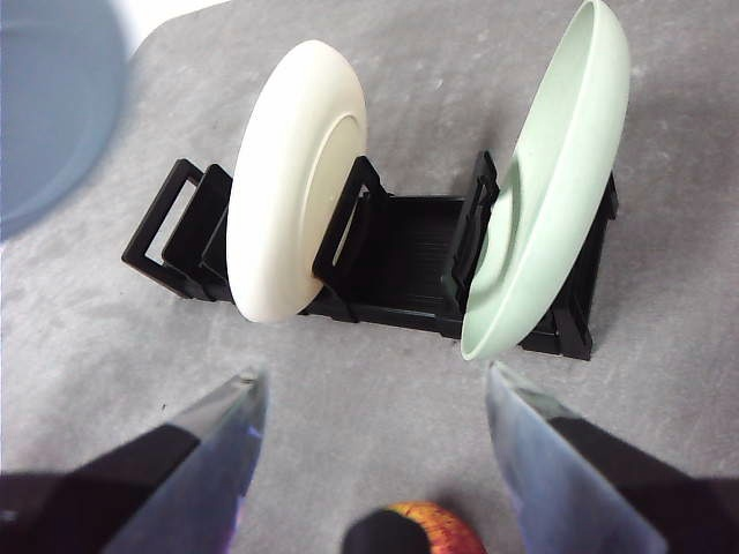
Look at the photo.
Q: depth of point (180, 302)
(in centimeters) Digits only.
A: 54.0
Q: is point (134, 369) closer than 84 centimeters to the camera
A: yes
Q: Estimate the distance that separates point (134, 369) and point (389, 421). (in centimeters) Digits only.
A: 29.4
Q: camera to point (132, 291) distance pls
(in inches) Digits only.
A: 23.2
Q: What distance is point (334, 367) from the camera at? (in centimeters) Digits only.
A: 41.3
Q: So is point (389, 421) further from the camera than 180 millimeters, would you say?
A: yes
